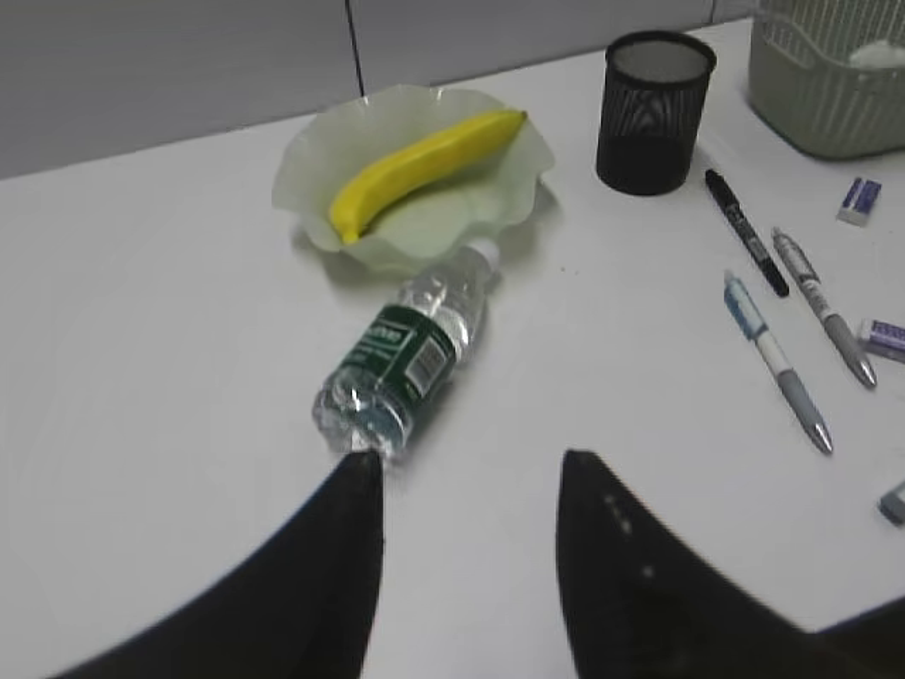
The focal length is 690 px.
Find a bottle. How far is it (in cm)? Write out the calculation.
Position in the image: (369, 403)
Edge pixels: (375, 321), (452, 371)
Apparent size = √((452 - 375)² + (371 - 321)²) = 92 px
Real size ≈ 5.5 cm
Distance = focal length · real size / apparent size = 690 · 5.5 / 92 = 41.2 cm
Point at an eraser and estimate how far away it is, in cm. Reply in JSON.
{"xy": [856, 208], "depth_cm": 52.2}
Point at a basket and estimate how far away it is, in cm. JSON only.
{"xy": [837, 112], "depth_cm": 53.3}
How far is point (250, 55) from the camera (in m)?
0.631
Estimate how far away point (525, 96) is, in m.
0.685
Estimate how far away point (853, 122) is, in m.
0.535
